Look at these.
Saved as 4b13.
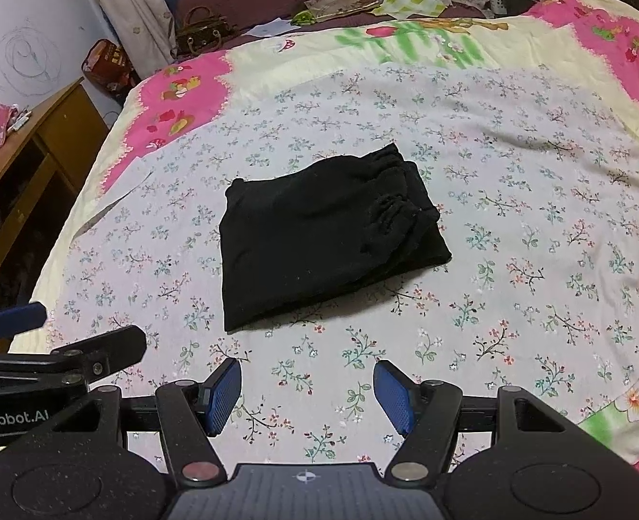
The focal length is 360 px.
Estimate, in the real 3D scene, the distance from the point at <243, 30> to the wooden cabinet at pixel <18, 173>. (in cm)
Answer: approx 144.3cm
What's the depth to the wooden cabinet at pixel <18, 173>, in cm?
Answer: It's 81.6cm away.
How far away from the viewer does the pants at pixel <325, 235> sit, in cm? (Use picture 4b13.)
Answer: Maybe 41.4cm.
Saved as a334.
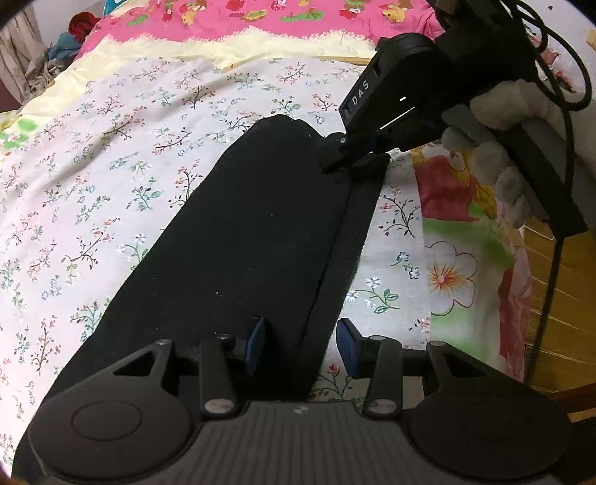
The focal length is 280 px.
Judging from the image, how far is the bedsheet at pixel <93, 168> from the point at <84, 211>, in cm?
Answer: That's roughly 8.1cm.
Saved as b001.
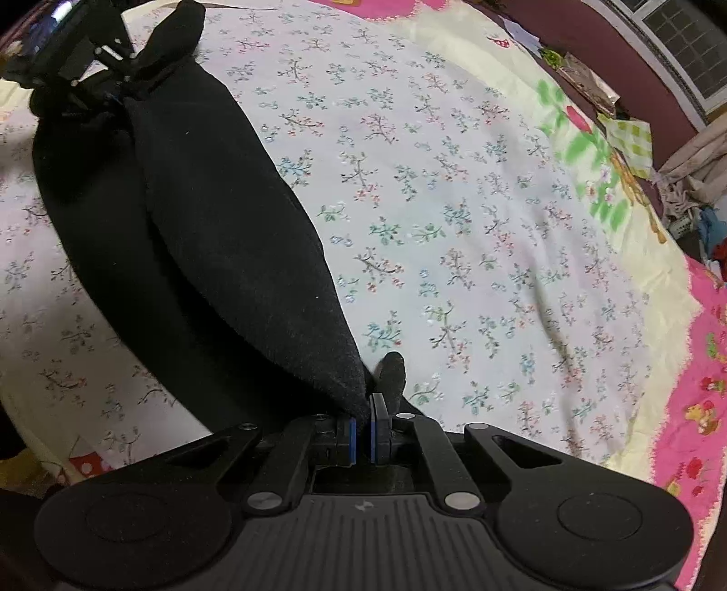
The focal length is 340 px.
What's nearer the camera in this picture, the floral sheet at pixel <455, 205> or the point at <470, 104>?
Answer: The floral sheet at pixel <455, 205>, by the look of it.
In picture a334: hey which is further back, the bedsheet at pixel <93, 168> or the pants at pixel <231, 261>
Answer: Farther: the bedsheet
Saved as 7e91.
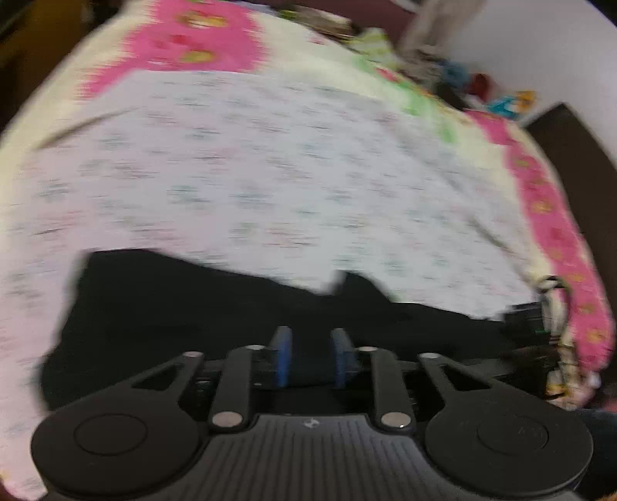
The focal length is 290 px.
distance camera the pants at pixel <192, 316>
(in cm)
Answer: The pants at pixel <192, 316> sits about 22.6cm away.
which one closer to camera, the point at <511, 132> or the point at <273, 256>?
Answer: The point at <273, 256> is nearer the lens.
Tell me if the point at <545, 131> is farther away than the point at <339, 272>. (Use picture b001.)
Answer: Yep.
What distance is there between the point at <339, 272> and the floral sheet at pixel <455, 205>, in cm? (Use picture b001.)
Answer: Just about 19.1cm.
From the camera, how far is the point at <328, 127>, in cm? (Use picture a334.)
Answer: Somewhere near 28.4cm.
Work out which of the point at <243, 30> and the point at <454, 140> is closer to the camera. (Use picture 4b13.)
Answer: The point at <454, 140> sits closer.
